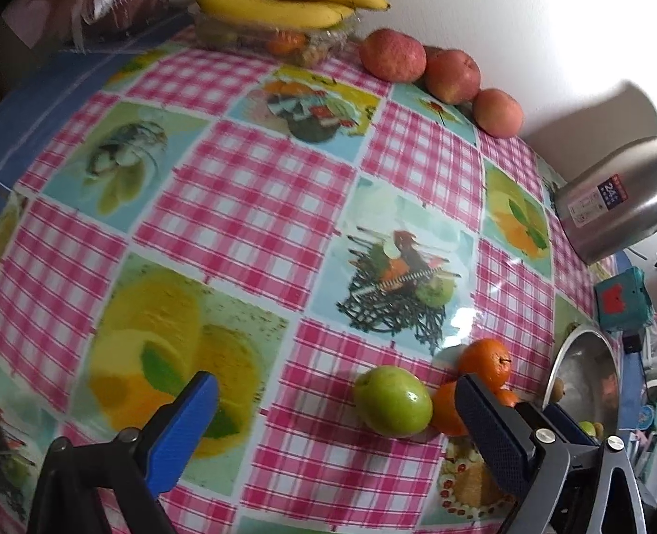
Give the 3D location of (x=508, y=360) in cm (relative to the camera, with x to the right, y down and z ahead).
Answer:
(12.1, 6.1, 16.0)

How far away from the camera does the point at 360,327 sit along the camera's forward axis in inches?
7.09

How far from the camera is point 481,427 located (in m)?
0.08

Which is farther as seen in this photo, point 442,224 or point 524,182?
point 524,182

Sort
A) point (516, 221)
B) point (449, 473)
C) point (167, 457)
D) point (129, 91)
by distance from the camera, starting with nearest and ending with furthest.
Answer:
point (167, 457) < point (449, 473) < point (129, 91) < point (516, 221)

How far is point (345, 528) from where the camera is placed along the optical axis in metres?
0.13

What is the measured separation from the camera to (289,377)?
15.8cm

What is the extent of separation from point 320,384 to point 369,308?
0.06 meters

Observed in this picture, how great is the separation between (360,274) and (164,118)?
0.692 feet

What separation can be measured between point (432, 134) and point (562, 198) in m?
0.23

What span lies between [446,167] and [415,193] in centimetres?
6.0

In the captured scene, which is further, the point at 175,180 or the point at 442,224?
the point at 442,224

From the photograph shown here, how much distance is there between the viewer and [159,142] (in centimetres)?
18.8

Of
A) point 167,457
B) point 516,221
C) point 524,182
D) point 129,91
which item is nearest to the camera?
point 167,457

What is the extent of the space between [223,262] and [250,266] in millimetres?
17

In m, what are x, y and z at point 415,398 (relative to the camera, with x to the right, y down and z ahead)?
(0.047, 0.070, 0.139)

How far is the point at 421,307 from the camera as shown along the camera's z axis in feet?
0.65

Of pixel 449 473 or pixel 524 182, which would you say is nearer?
pixel 449 473

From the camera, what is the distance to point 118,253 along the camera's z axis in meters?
0.15

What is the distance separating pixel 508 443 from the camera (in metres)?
0.06

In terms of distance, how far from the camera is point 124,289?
147mm

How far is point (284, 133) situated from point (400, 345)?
18.6 cm

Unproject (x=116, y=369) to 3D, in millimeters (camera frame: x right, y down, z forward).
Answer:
(-127, 57, 130)
